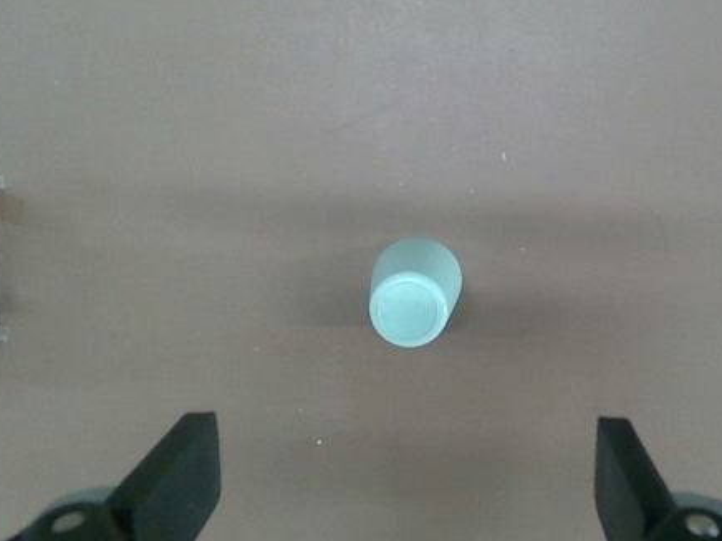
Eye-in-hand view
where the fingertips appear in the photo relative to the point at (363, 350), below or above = below
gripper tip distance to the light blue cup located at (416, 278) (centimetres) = 30
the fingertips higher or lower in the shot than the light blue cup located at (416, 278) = lower
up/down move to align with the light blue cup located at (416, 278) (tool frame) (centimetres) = 3 down
